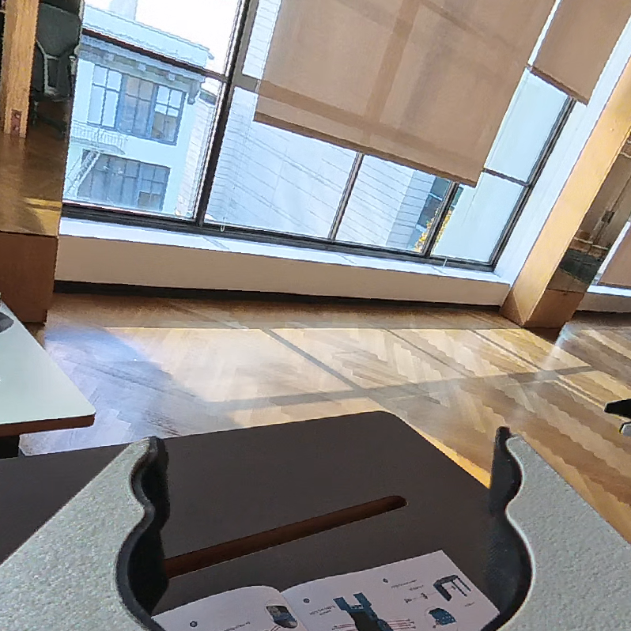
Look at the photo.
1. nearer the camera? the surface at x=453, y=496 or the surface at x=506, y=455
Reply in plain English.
The surface at x=506, y=455 is nearer the lens.
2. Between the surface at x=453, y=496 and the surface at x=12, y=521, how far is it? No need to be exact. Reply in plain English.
Around 0.5 metres, point to point.
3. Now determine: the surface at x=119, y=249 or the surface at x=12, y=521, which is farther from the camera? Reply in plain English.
The surface at x=119, y=249, by depth.
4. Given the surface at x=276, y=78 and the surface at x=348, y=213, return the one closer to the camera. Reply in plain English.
Closer: the surface at x=276, y=78
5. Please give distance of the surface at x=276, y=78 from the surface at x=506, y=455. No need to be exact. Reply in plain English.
I get 4.1 metres.
